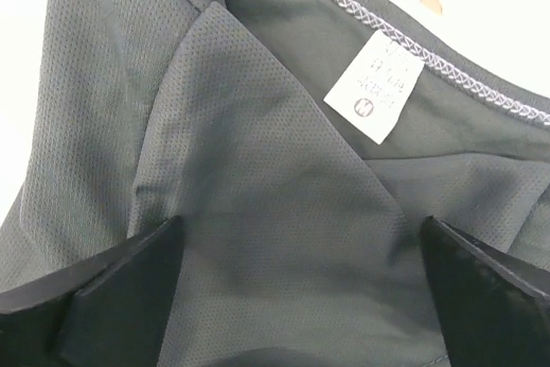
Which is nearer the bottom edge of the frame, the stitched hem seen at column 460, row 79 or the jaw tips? The jaw tips are closer to the bottom edge than the stitched hem seen at column 460, row 79.
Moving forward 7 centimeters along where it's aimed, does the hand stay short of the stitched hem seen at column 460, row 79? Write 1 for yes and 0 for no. 0
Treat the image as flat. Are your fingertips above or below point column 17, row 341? The fingertips appear above point column 17, row 341 in the image.
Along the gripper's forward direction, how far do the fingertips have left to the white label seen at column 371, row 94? Approx. 0.033 meters.
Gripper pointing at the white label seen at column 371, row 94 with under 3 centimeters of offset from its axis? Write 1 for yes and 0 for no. 0
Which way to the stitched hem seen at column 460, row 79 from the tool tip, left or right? I'm going with right.
